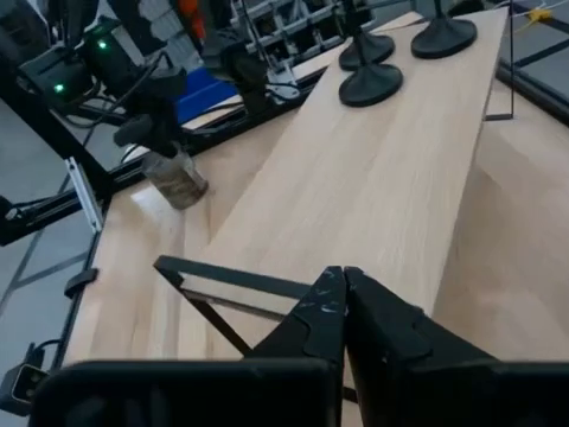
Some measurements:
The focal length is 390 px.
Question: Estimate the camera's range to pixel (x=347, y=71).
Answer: About 47.1cm from the camera.

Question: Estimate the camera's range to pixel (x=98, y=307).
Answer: About 59.8cm from the camera.

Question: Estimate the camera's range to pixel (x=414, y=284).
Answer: About 23.5cm from the camera.

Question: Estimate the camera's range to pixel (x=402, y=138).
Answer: About 34.4cm from the camera.

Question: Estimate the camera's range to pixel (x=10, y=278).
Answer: About 279.4cm from the camera.

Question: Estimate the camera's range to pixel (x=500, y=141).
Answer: About 50.0cm from the camera.

